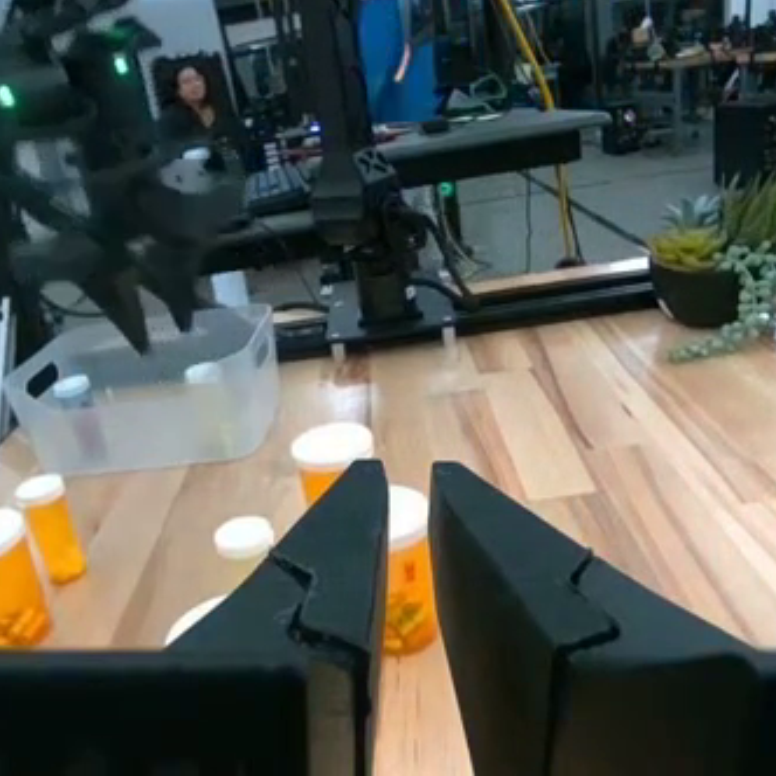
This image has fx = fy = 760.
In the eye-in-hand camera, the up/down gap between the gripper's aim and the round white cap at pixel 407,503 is thirteen centimetres down.
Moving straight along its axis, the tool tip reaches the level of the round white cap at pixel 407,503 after twenty-one centimetres.
